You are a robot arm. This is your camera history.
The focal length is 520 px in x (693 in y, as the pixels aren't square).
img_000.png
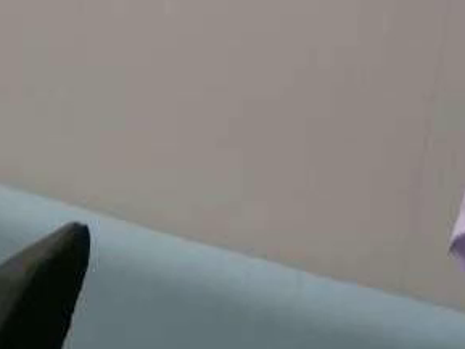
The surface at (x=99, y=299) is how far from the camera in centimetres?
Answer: The surface at (x=99, y=299) is at a depth of 40.5 centimetres.
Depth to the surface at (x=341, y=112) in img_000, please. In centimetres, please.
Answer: The camera sees the surface at (x=341, y=112) in img_000 at a depth of 45.3 centimetres.
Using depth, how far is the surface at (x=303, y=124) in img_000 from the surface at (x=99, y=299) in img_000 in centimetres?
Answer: The surface at (x=303, y=124) in img_000 and the surface at (x=99, y=299) in img_000 are 20.5 centimetres apart.
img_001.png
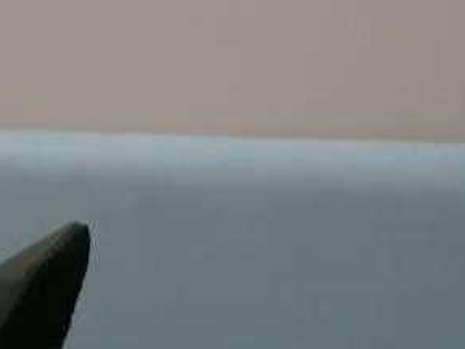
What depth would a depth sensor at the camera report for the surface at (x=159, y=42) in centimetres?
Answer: Relative to the camera, the surface at (x=159, y=42) sits at a depth of 47.4 centimetres.
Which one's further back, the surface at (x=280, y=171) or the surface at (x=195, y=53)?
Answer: As for the surface at (x=280, y=171) and the surface at (x=195, y=53), the farther away is the surface at (x=195, y=53).
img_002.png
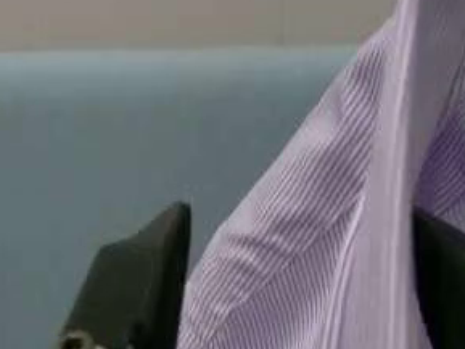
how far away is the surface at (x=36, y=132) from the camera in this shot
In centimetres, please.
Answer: From the lens, the surface at (x=36, y=132) is about 52.4 centimetres away.
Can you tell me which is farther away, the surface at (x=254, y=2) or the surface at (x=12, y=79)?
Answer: Of the surface at (x=254, y=2) and the surface at (x=12, y=79), the camera is farther from the surface at (x=254, y=2).
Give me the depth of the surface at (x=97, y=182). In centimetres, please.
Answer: Judging by eye, the surface at (x=97, y=182) is 52.5 centimetres from the camera.
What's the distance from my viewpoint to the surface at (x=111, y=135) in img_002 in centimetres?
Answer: The surface at (x=111, y=135) in img_002 appears at a camera distance of 52.2 centimetres.
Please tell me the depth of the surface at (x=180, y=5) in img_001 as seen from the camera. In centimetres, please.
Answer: From where the picture was taken, the surface at (x=180, y=5) in img_001 is about 46.5 centimetres away.
